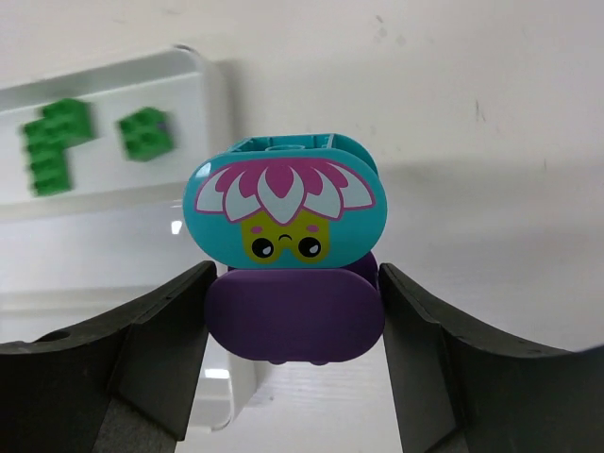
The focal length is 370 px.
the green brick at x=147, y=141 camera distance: 28cm
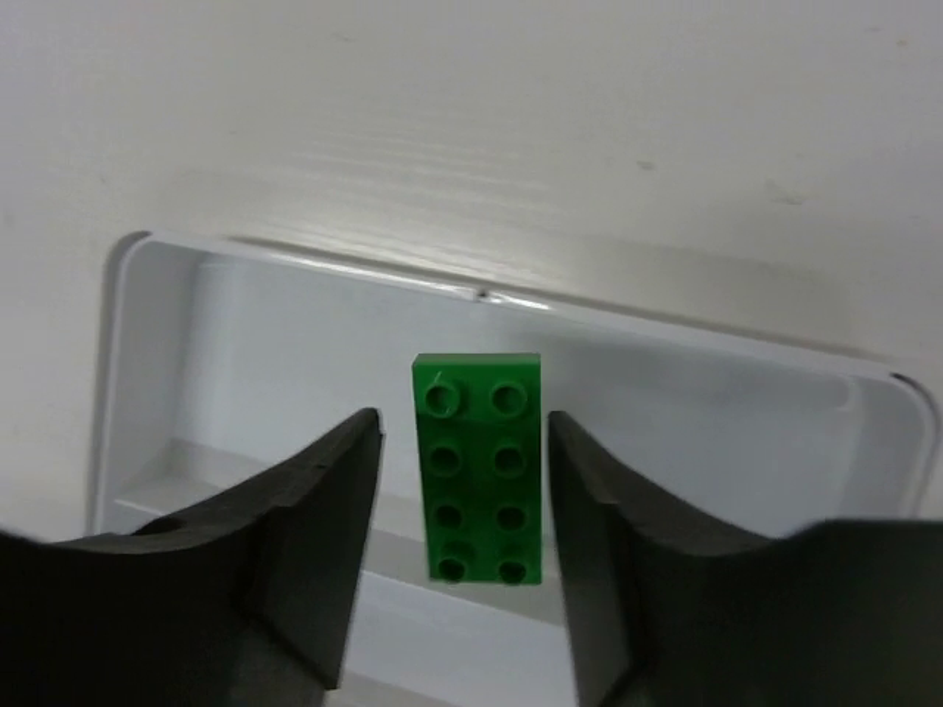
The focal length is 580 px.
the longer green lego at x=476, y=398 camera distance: 14cm
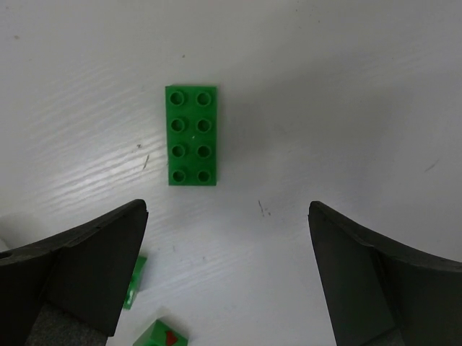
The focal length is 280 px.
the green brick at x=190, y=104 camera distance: 17cm
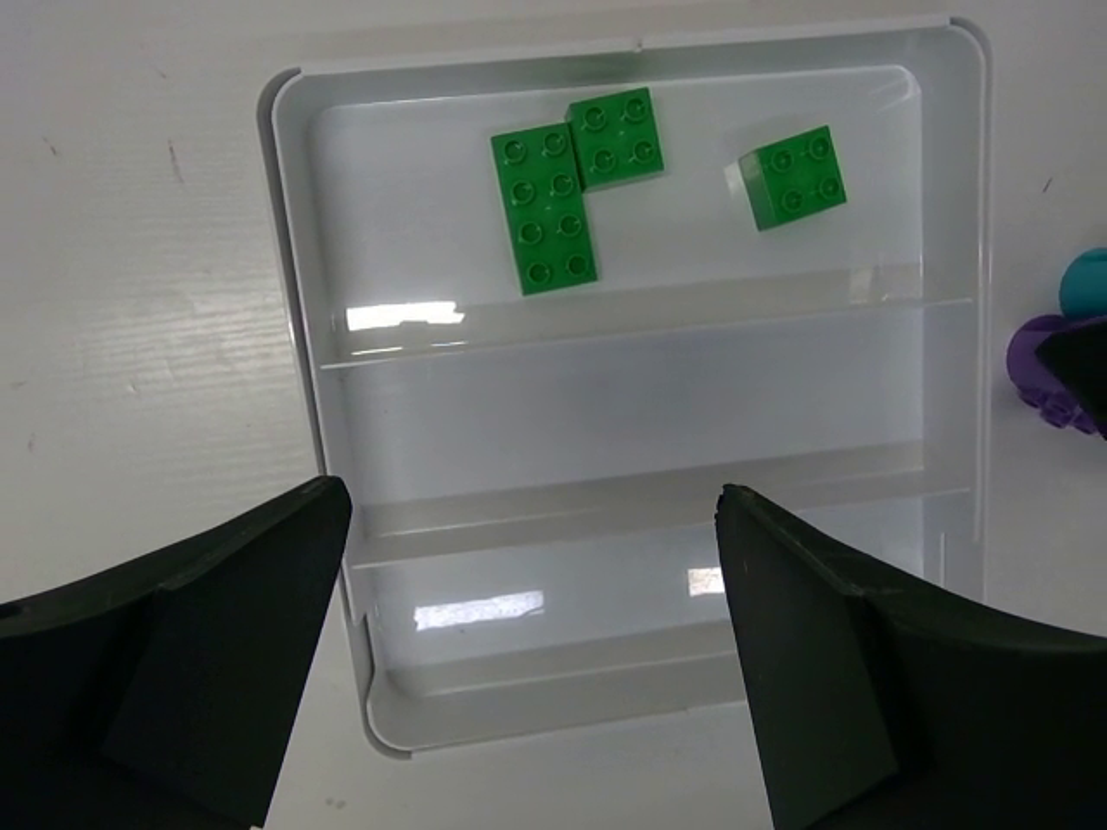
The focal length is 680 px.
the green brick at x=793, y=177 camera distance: 27cm
